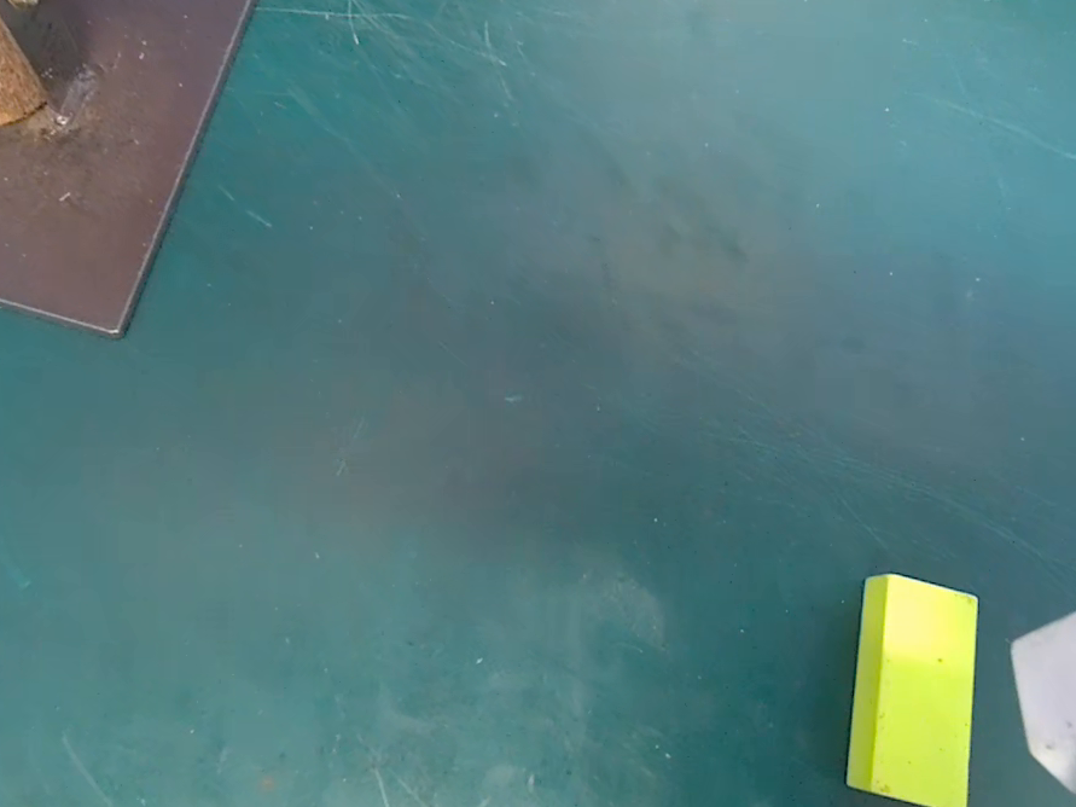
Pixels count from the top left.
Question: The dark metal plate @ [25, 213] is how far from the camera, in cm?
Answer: Depth: 24.9 centimeters.

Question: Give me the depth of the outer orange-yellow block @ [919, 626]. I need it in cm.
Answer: About 24.0 centimeters from the camera.

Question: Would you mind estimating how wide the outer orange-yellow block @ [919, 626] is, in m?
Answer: It's about 0.033 meters across.

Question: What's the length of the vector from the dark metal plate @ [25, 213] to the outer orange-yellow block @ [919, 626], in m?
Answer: Somewhere around 0.294 meters.

